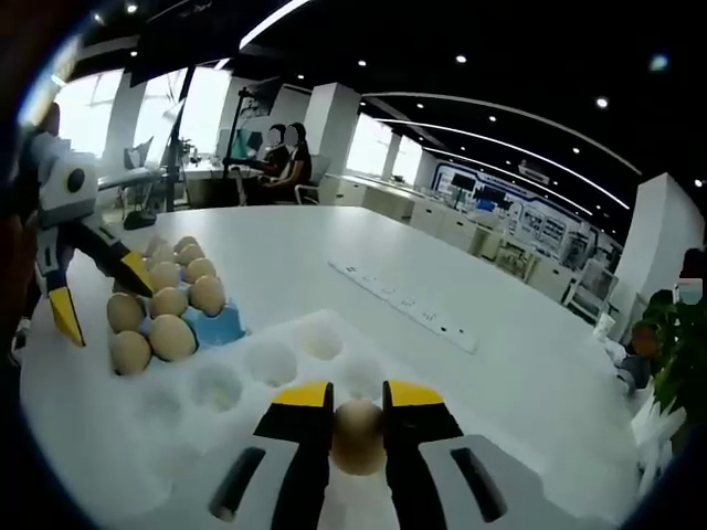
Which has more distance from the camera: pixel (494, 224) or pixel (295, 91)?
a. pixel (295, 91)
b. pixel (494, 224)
a. pixel (295, 91)
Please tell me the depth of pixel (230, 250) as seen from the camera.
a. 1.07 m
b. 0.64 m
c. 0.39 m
c. 0.39 m
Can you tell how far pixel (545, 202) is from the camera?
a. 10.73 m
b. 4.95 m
b. 4.95 m
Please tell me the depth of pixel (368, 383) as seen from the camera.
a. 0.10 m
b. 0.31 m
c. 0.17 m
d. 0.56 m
c. 0.17 m
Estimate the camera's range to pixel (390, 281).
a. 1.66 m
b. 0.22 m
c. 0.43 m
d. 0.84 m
c. 0.43 m
